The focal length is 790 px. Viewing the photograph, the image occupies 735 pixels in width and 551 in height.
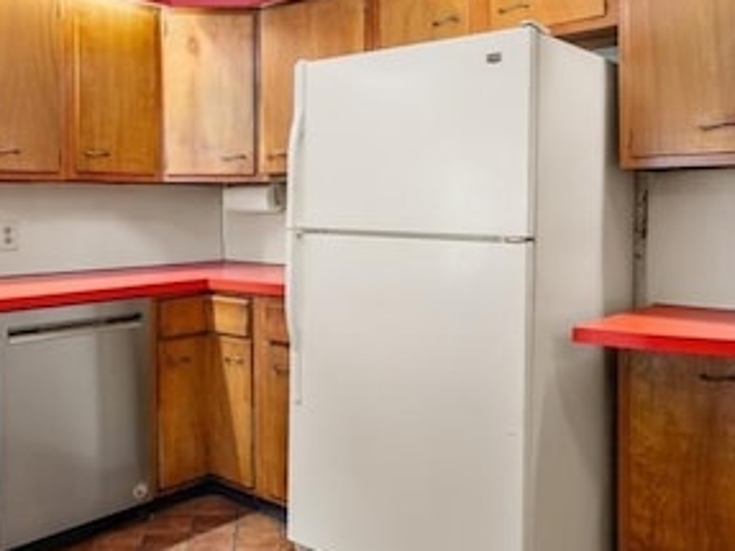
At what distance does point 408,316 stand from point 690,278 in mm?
996

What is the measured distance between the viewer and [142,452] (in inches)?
119

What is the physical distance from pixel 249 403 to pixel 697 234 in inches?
69.1

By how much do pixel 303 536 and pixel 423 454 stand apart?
0.64 m

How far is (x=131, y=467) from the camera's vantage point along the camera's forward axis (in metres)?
3.00

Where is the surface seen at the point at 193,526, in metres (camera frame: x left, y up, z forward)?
(0.69, -0.98, 3.06)

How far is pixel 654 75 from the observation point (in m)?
2.42

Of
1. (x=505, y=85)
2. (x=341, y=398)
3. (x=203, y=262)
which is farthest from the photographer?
(x=203, y=262)

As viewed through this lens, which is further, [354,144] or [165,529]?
[165,529]

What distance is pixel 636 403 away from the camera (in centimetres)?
248

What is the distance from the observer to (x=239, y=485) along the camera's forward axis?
10.6 feet

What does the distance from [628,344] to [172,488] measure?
6.28 ft

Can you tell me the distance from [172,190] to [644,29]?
2.31 meters

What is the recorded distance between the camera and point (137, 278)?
3220 millimetres

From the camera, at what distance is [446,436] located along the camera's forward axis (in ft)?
7.62

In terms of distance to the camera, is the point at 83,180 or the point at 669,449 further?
the point at 83,180

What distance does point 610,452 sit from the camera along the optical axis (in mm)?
2614

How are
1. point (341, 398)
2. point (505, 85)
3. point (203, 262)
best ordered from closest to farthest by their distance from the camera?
point (505, 85)
point (341, 398)
point (203, 262)

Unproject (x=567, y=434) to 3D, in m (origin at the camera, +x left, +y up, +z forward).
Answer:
(-0.56, -0.45, 2.35)

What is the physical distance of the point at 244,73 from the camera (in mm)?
3461

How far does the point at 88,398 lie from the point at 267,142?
1.33 metres

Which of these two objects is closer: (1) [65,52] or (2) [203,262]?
(1) [65,52]

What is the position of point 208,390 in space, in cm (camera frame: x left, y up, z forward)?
(68, -48, 328)
